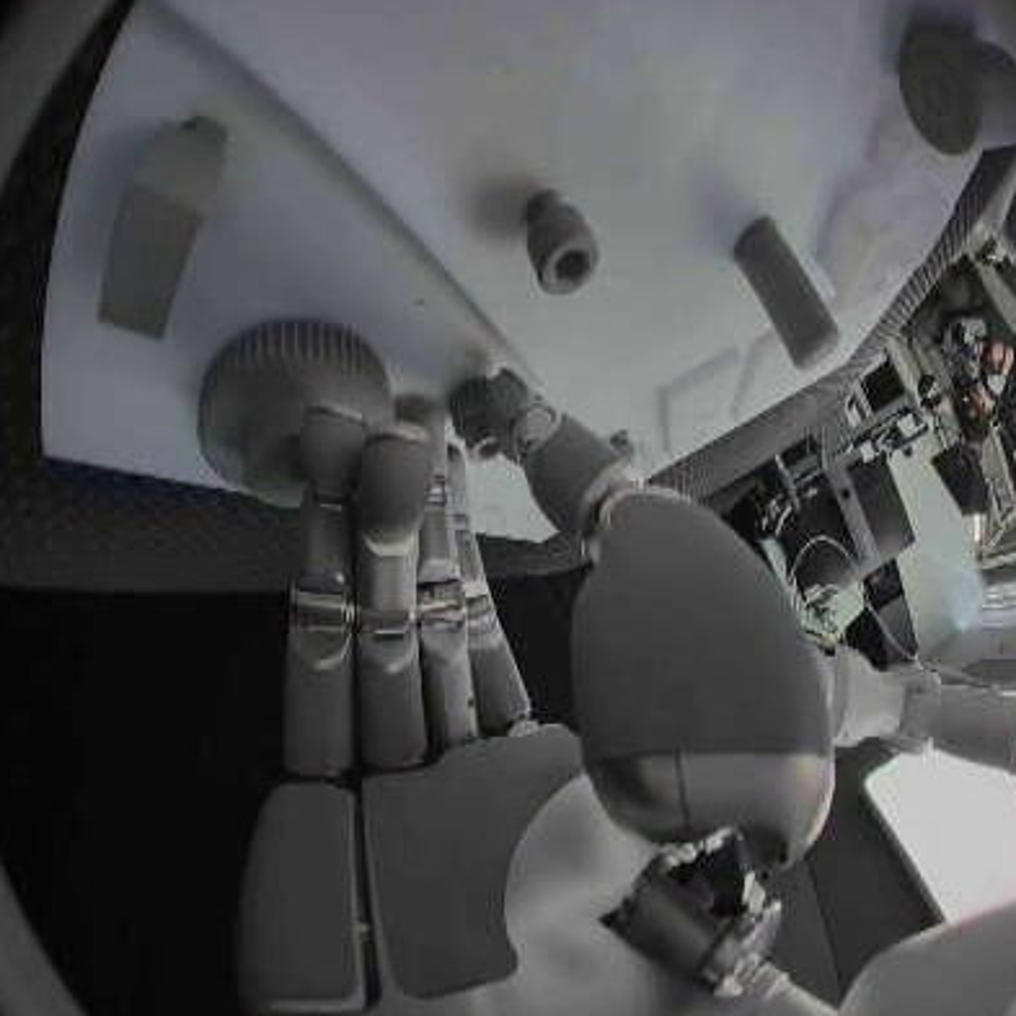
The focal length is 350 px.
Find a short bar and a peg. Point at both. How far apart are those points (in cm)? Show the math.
Short bar: at (782, 290), depth: about 7.8 cm
Peg: at (562, 244), depth: about 5.4 cm
Offset in the image plane: about 6.9 cm
Depth offset = 7.8 - 5.4 = 2.4 cm
Straight-line distance = sqrt(offset in the image plane^2 + depth offset^2) = sqrt(6.9^2 + 2.4^2) = 7.3 cm
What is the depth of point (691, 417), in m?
0.214
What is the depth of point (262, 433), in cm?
7.4
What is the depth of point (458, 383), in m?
0.121
